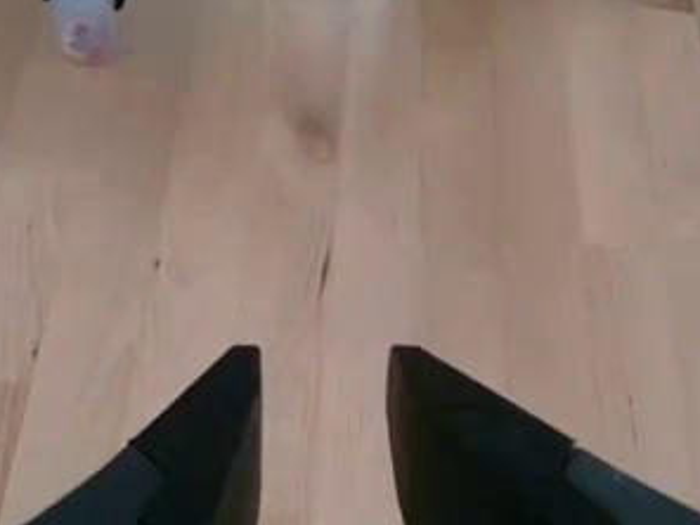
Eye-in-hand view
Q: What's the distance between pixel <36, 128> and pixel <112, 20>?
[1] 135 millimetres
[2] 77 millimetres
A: [2]
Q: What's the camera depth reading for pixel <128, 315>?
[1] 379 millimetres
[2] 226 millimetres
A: [1]
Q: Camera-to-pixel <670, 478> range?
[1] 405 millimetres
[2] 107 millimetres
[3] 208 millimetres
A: [1]
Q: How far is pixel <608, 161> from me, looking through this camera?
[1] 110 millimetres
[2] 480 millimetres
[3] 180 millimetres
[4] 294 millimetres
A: [2]
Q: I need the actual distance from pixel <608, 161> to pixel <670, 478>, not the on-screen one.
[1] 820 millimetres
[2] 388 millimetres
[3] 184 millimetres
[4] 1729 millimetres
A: [3]
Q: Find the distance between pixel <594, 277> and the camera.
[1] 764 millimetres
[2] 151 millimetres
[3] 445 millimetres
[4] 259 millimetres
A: [3]
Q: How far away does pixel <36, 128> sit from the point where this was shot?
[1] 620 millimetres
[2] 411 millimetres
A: [2]
